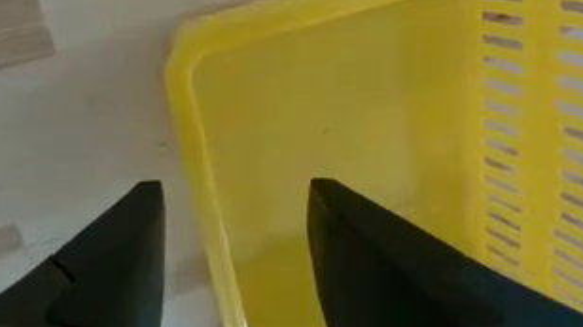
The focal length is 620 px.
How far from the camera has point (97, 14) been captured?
0.150 m

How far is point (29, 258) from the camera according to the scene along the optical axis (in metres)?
0.171

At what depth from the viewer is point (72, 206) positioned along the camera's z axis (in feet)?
0.558

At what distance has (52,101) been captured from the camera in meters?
0.154

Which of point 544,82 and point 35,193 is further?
point 544,82

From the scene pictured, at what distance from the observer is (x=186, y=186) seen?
0.596ft

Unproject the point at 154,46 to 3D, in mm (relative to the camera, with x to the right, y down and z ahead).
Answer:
(-37, -31, 160)

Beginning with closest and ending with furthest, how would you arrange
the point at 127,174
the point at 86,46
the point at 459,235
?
the point at 86,46 → the point at 127,174 → the point at 459,235

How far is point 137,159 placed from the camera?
6.77 inches

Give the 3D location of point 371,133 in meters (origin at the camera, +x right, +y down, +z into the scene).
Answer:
(0.024, -0.010, 0.200)

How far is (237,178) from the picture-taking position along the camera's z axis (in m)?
0.187

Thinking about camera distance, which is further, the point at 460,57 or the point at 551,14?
the point at 460,57

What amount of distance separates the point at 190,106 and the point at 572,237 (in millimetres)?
134

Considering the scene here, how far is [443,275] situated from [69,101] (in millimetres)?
115

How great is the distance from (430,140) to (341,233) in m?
0.125

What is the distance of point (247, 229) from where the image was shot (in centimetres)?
19.6
